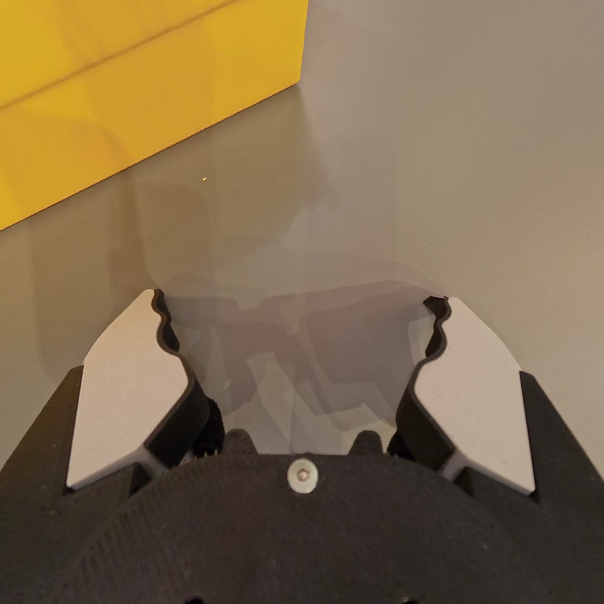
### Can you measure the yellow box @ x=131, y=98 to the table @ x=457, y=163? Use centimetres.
It comes to 16.5 centimetres.

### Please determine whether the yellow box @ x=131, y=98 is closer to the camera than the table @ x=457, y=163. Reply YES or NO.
YES

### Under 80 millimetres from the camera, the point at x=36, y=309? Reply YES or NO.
NO

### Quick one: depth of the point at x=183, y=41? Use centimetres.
9.7 centimetres from the camera.

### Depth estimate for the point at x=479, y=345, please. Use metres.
I'd say 0.086 metres.

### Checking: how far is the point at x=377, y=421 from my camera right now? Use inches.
Roughly 5.0 inches from the viewpoint.

